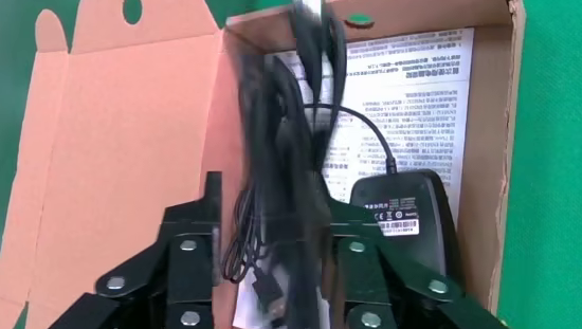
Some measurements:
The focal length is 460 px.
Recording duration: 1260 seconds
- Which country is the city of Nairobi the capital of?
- Kenya
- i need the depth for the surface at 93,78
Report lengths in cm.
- It's roughly 38.5 cm from the lens.
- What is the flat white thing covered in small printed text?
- a printed sheet of paper
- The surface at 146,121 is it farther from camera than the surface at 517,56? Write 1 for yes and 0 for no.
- 1
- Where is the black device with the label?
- It is inside the cardboard box, on top of the printed sheet.
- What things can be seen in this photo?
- An open cardboard box, a printed paper sheet, black cables, a black device with a label, and a black gripper on a green surface.
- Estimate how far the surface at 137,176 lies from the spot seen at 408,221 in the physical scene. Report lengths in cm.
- They're about 20.2 cm apart.
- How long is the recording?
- 1260 seconds
